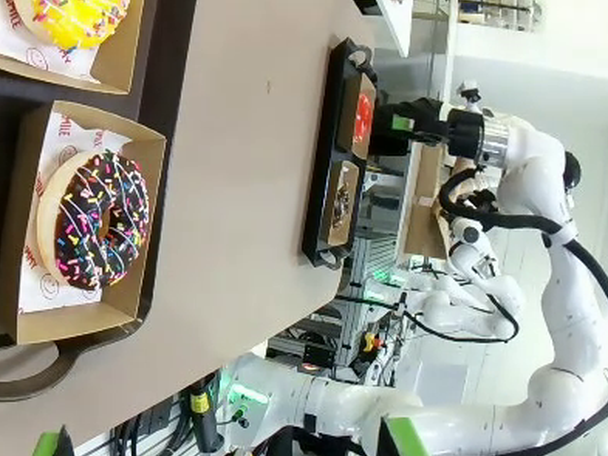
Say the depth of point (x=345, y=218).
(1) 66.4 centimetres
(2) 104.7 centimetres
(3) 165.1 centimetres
2
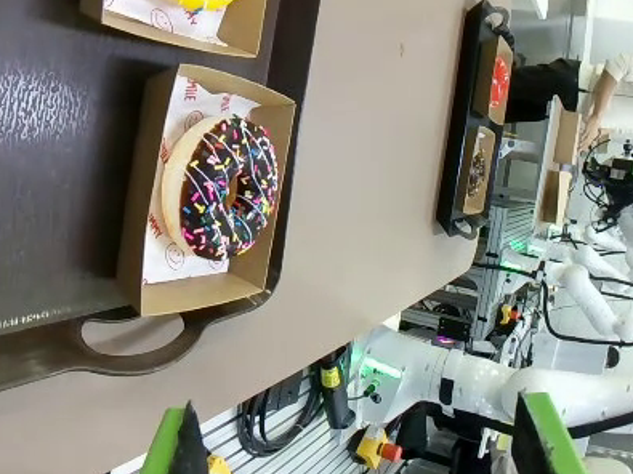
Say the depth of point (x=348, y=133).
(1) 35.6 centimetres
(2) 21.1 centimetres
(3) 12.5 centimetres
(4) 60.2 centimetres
4
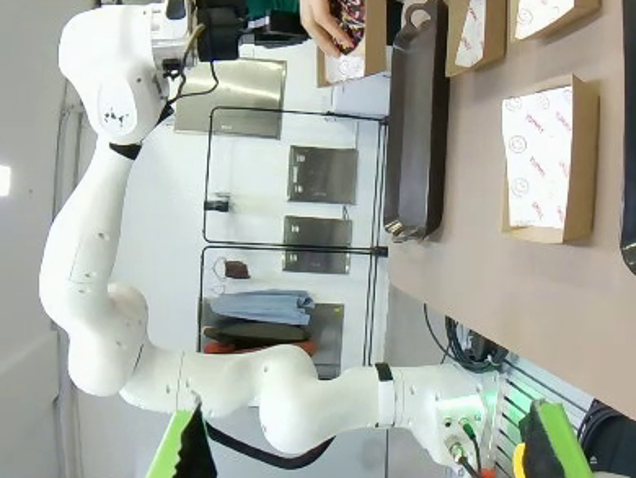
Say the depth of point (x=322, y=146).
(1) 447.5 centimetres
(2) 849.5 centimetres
1
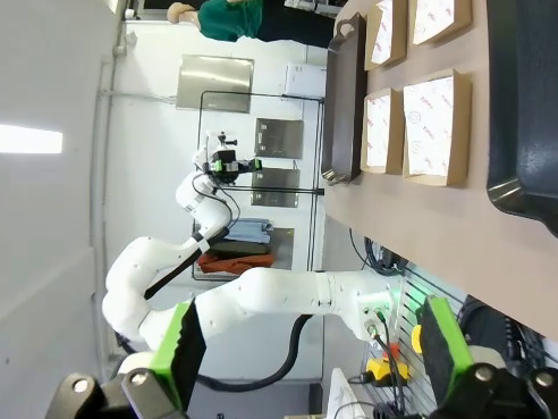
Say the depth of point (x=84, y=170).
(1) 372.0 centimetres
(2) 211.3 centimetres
1
